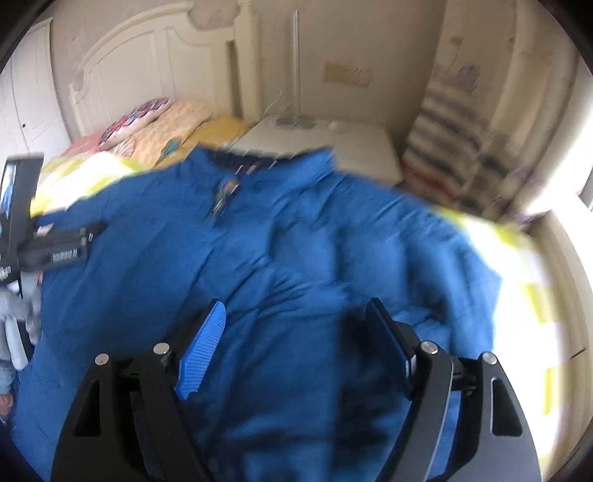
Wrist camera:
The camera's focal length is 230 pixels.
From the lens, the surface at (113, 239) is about 16.7 cm away.
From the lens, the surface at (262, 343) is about 10.8 cm away.
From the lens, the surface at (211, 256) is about 15.0 cm away.
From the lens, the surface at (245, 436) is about 7.3 cm away.
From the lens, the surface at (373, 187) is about 21.7 cm away.
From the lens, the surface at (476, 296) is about 12.2 cm away.
